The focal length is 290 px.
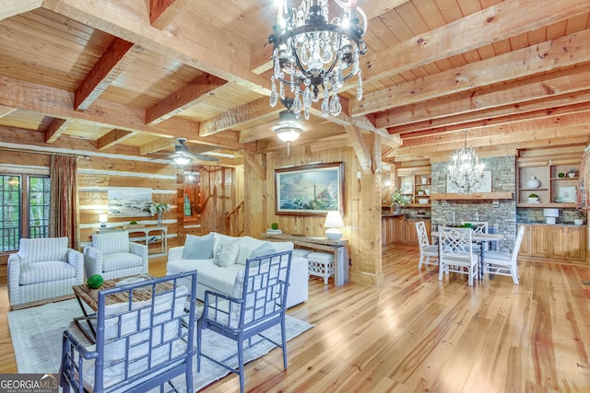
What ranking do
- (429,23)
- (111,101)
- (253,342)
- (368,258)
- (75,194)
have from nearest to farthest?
(429,23), (253,342), (111,101), (368,258), (75,194)

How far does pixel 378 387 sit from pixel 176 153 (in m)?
3.96

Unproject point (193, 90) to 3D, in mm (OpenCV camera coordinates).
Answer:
(-1056, -1099, 2980)

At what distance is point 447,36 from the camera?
2131mm

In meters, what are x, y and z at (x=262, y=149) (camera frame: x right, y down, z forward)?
(-0.70, -1.01, 6.16)

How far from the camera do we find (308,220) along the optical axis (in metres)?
5.65

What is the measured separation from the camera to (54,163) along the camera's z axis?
5.66 meters

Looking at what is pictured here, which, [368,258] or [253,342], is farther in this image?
[368,258]

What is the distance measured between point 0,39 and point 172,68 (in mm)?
1224

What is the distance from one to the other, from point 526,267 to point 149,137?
8159 millimetres

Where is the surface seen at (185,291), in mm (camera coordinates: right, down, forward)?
(-622, 541, 1638)

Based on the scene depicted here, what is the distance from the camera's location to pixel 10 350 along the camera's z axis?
2695 mm

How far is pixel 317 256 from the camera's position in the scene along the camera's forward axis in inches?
194

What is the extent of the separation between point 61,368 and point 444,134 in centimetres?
678

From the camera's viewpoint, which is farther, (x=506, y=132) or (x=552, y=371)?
(x=506, y=132)

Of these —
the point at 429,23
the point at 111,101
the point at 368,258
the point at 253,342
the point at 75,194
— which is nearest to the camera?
the point at 429,23

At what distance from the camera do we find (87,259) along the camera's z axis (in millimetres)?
4621

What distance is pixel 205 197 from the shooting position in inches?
389

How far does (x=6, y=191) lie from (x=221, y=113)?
4689 mm

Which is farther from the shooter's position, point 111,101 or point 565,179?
point 565,179

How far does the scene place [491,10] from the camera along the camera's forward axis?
1934 mm

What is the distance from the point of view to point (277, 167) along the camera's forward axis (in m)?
6.14

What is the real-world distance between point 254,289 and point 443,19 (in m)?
2.43
